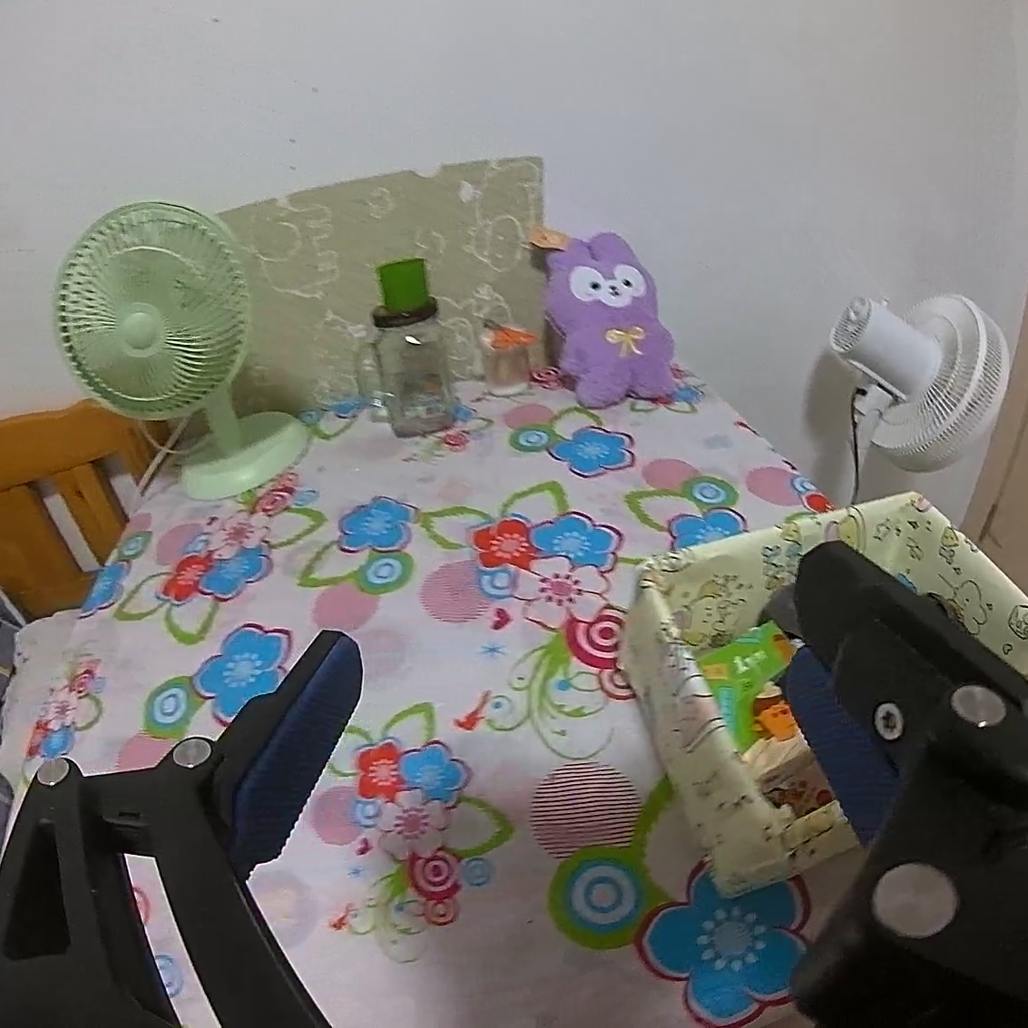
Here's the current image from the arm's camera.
Query: Determine whether the purple plush is narrower than 10 inches. Answer yes or no.
Result: yes
Query: Quick one: depth of the green lid? A rough figure will do. Say it as you would aloud.
Result: twenty-one inches
Query: Order the green desk fan and the purple plush by distance to the camera: which is closest?
Result: the green desk fan
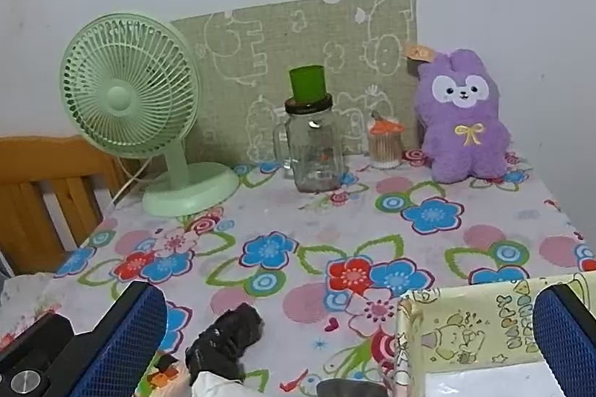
Query: Determine whether the purple plush bunny is narrower than 2 inches. Answer yes or no.
Result: no
Query: Quick one: depth of the yellow patterned fabric bin? A rough figure will do. Say it as you would aloud.
Result: twelve inches
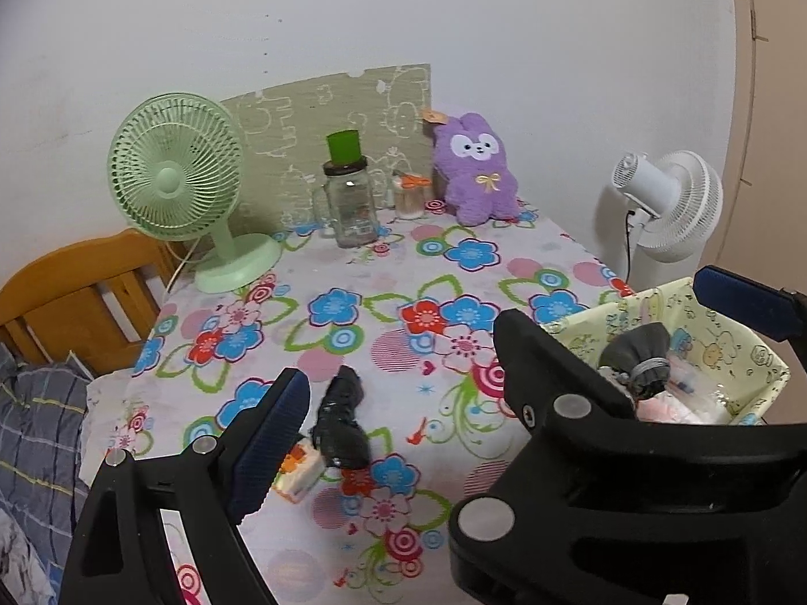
Query: Quick one: depth of the purple plush bunny? A rough figure will do. Say it as you would aloud.
Result: twenty-four inches
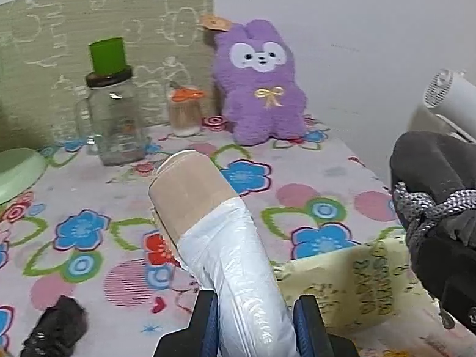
Query: Quick one: depth of the purple plush toy? A rough figure will do. Say it as you would aloud.
Result: twenty-two inches
